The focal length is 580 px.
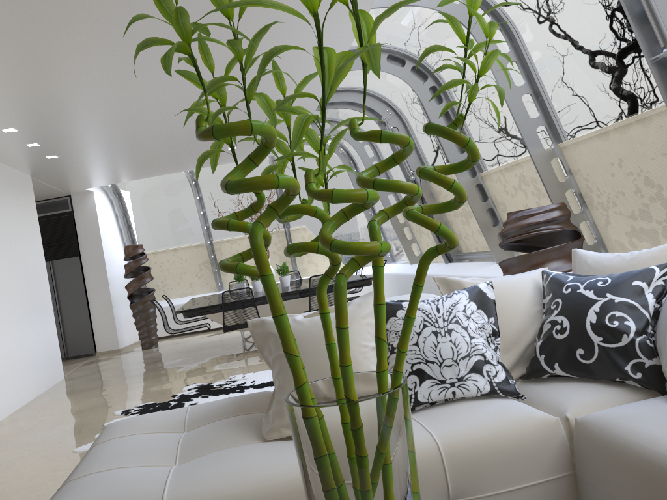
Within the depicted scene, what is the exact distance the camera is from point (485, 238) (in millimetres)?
6390

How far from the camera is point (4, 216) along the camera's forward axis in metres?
6.94

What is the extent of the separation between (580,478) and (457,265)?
551cm

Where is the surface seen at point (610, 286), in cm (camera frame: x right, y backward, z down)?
(111, -231, 15)

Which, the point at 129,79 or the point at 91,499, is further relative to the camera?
the point at 129,79

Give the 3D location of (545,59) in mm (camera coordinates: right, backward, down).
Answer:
(1694, -4617, -1523)

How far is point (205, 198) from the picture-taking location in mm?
11147

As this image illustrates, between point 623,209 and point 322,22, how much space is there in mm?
2735

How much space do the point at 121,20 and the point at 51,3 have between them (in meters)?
0.47

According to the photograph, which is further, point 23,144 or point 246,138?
point 23,144

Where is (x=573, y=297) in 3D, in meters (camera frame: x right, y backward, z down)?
(0.99, -2.37, 0.20)

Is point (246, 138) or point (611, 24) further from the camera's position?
point (611, 24)

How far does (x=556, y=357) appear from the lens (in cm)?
233

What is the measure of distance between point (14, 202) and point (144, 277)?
9.55 ft

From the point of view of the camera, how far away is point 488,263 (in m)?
6.63

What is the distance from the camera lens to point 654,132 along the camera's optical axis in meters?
3.83

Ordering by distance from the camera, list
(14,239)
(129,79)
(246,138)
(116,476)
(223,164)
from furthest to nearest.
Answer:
(223,164) > (14,239) > (129,79) > (116,476) > (246,138)

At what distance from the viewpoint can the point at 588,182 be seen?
471 centimetres

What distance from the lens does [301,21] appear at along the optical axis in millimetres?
4338

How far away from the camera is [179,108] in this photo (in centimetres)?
607

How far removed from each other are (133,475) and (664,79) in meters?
3.42

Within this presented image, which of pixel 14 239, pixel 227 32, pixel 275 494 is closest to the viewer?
pixel 275 494

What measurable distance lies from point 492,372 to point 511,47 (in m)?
3.48
